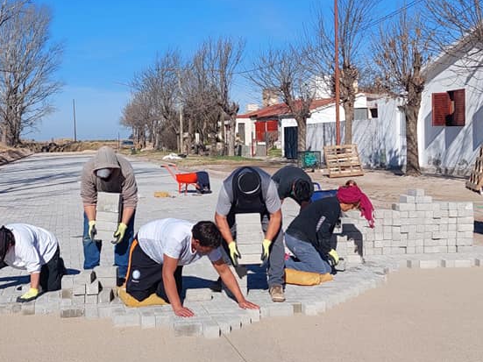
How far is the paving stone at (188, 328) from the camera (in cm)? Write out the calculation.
Edge pixels: (173, 328), (202, 330)
Real size ≈ 25.4 cm
Size in the image = √((202 − 173)² + (330 − 328)²) = 29 px
Focal length ≈ 660 px
Depth = focal length × real size / size in the image = 660 × 25.4 / 29 = 578.1 cm
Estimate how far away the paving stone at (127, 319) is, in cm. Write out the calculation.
Edge pixels: (112, 318), (140, 318)
Real size ≈ 25.6 cm
Size in the image = 140 − 112 = 28 px
Depth = focal length × real size / size in the image = 660 × 25.6 / 28 = 603.4 cm
